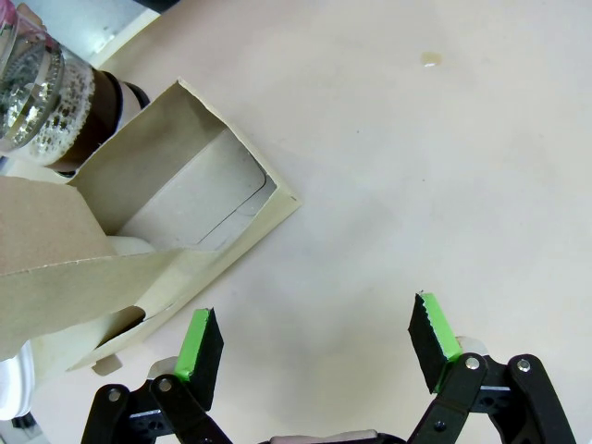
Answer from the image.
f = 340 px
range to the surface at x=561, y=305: 207 mm
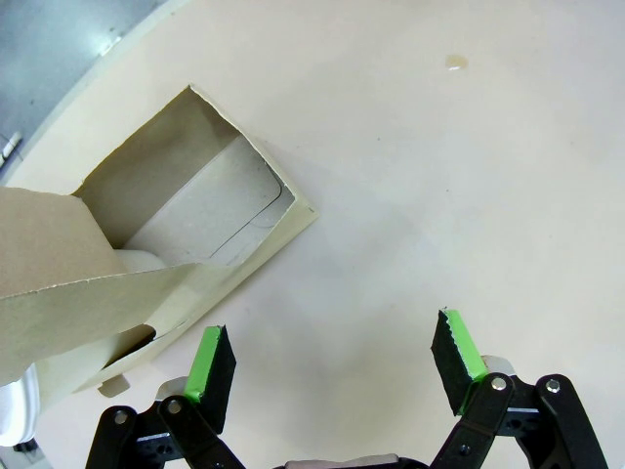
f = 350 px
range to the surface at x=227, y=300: 249 mm
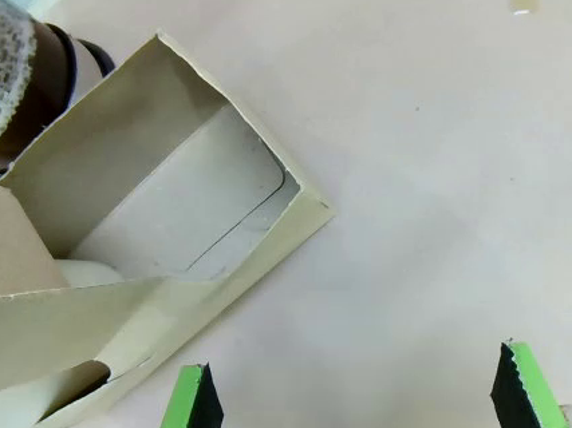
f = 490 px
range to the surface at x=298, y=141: 251 mm
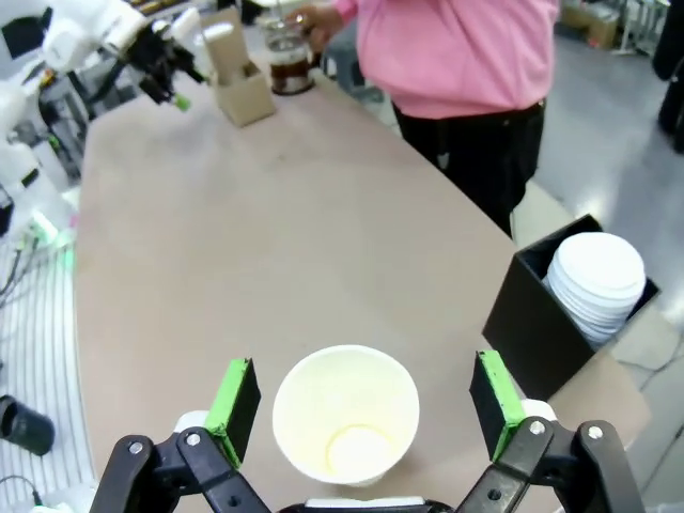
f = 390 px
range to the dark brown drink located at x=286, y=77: 773 mm
